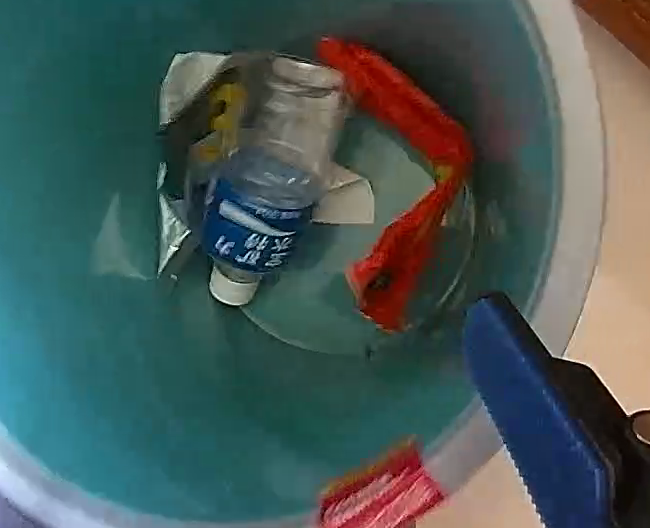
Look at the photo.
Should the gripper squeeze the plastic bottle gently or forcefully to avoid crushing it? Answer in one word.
Gently

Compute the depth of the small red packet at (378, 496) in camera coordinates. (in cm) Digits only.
14.6

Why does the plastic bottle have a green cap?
The bottle's cap is actually white, not green.

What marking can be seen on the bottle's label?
The label has white writing and a white swoosh-like shape on a blue background.

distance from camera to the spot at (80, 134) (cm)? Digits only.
25.8

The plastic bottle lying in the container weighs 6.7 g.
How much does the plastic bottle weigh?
The plastic bottle weighs 6.7 g.

